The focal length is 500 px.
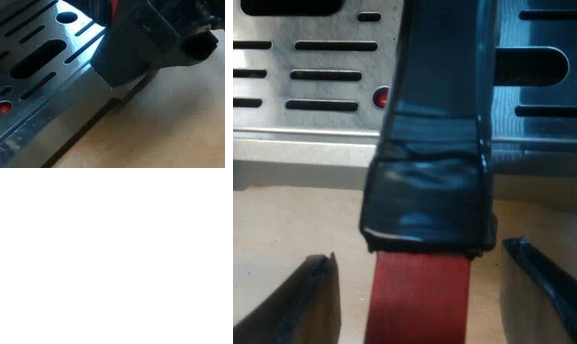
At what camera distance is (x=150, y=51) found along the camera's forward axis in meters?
0.259

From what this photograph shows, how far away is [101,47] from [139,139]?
6.02 inches

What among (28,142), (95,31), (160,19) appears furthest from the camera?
(95,31)

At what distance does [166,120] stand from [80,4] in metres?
0.170

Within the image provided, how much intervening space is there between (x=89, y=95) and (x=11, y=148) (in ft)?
0.252

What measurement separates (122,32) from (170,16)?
27mm

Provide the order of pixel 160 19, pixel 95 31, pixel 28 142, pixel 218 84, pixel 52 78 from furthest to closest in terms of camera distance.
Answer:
pixel 218 84 > pixel 95 31 > pixel 52 78 > pixel 28 142 > pixel 160 19

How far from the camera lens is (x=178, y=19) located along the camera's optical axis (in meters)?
0.255

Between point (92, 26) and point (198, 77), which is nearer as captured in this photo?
point (92, 26)

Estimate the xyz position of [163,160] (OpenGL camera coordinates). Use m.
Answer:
(0.040, -0.061, -0.396)

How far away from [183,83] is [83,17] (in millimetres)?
110

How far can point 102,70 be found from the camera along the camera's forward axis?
0.284m

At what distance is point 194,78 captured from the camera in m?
0.469

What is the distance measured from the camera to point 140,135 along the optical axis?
0.417 m

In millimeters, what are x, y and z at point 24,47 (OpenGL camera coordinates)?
(-71, 30, -417)

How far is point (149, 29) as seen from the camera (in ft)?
0.827

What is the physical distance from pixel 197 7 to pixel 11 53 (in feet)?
0.663

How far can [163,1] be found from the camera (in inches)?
10.02

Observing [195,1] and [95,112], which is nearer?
[195,1]

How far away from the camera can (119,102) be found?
0.444m

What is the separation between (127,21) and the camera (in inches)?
10.12

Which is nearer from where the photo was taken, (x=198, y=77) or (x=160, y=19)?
(x=160, y=19)

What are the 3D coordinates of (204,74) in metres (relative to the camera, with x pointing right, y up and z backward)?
(0.088, 0.010, -0.473)
